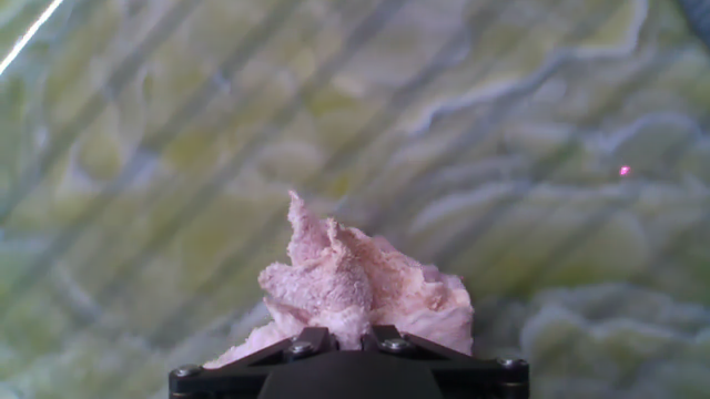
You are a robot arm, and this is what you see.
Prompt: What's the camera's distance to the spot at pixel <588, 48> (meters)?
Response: 0.258 meters

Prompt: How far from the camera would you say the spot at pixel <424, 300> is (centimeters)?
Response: 20.2 centimeters

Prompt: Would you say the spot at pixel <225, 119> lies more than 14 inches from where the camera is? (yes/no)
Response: no

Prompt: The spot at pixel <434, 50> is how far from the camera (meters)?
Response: 0.264 meters

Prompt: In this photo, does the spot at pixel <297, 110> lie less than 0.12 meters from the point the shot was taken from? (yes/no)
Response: no

